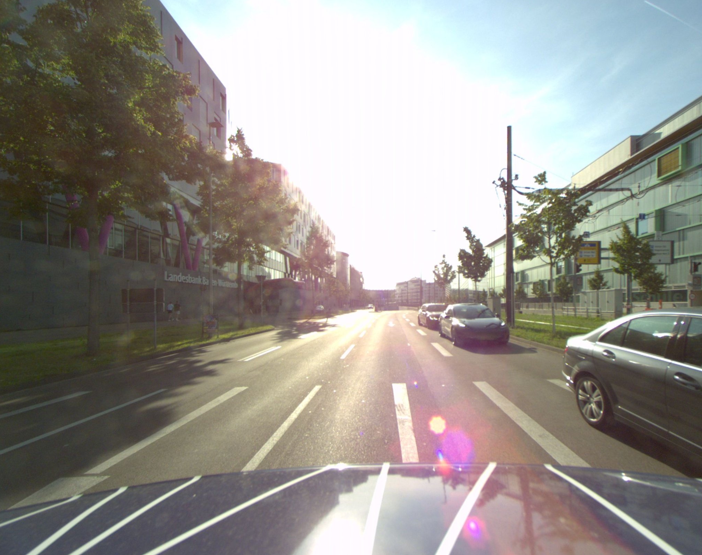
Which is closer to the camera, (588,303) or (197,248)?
(588,303)

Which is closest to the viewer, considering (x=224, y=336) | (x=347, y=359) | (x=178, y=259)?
(x=347, y=359)

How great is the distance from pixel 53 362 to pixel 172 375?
15.9 ft

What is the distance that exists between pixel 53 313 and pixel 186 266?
539 inches

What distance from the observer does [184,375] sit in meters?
8.36

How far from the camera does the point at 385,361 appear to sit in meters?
8.72

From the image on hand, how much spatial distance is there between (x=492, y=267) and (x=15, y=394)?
21.0 meters

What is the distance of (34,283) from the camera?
20.0 meters

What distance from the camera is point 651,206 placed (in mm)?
41442

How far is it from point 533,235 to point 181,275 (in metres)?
30.7

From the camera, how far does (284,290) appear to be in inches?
2429

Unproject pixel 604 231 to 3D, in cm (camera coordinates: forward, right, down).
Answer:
(5128, 4482, -810)

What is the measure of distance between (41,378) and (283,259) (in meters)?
56.7

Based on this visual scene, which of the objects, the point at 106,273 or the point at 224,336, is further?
the point at 106,273

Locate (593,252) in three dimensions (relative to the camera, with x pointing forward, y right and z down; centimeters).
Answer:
(2854, 2399, -248)

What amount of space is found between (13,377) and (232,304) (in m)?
34.1

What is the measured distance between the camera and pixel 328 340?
1469cm

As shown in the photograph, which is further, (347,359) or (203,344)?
(203,344)

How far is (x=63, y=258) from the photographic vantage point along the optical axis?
71.1 ft

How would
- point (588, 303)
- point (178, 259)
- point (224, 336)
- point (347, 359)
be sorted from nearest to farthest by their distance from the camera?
point (347, 359), point (224, 336), point (588, 303), point (178, 259)

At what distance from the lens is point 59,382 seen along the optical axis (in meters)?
7.70

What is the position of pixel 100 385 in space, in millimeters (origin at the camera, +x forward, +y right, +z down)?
(7682, -5604, 2495)

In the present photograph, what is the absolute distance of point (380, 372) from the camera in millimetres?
7422
